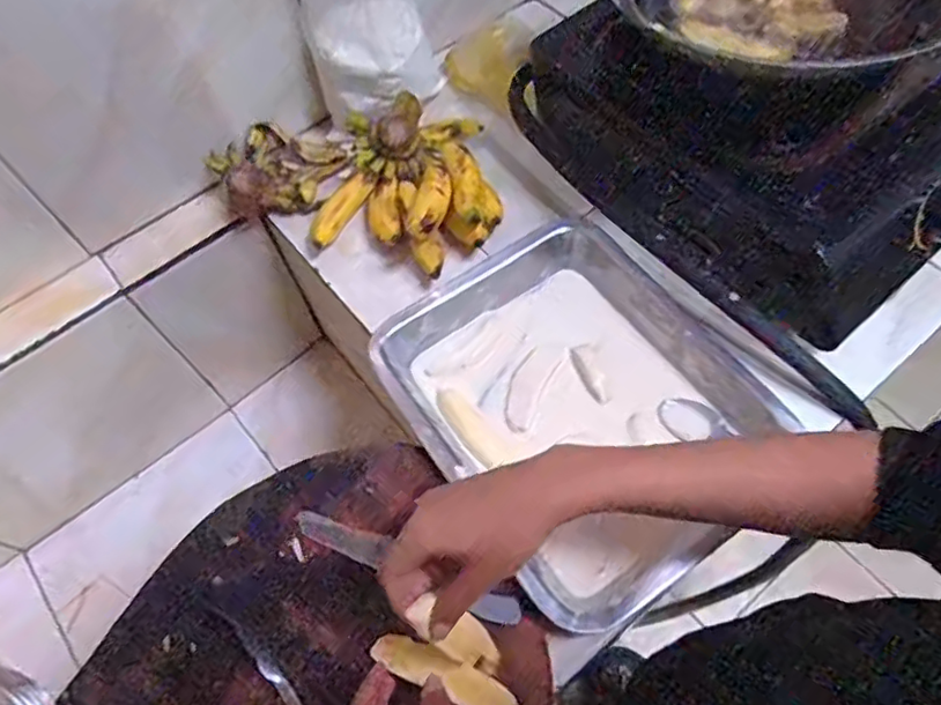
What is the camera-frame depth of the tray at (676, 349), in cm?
55.1
